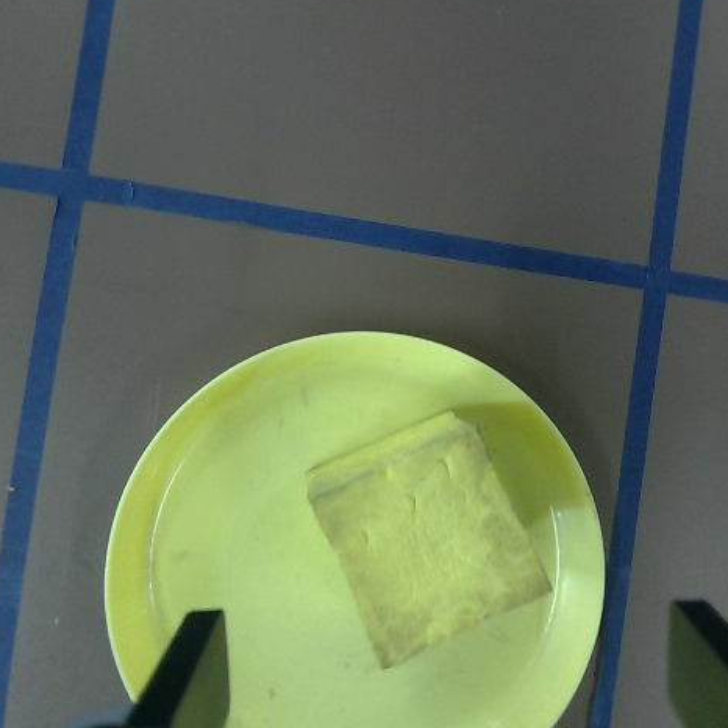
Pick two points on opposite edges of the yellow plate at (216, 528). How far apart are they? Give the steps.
Physical size ≈ 18.3 cm
Edges: (111, 530), (599, 530)
Size in pixels = 599 - 111 = 488 px
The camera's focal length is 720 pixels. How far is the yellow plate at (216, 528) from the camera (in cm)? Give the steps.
Depth = focal length * physical size / size in pixels = 720 * 18.3 / 488 = 27.0 cm
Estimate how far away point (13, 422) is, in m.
0.273
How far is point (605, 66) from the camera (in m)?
0.300
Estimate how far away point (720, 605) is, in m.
0.302
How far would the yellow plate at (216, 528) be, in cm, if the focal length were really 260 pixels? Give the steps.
Depth = focal length * physical size / size in pixels = 260 * 18.3 / 488 = 9.8 cm
